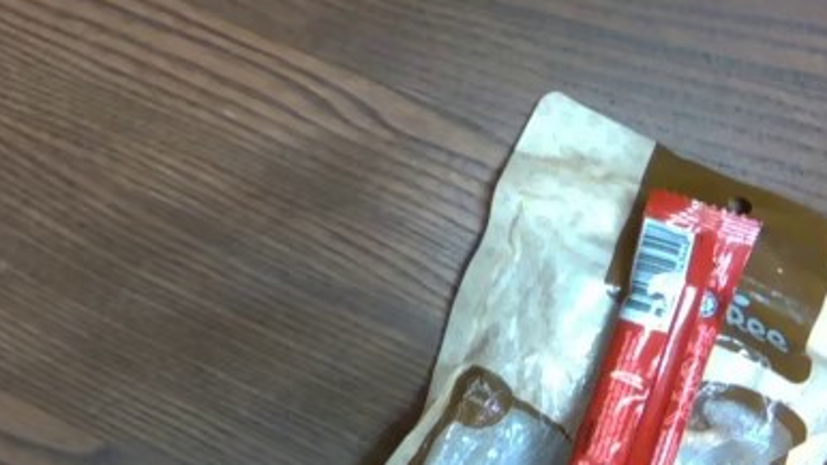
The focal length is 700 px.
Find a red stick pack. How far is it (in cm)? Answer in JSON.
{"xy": [697, 238], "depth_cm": 21.4}
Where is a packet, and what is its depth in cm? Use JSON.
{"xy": [817, 367], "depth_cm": 22.0}
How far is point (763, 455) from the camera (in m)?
0.222
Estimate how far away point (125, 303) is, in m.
0.263
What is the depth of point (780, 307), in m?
0.229
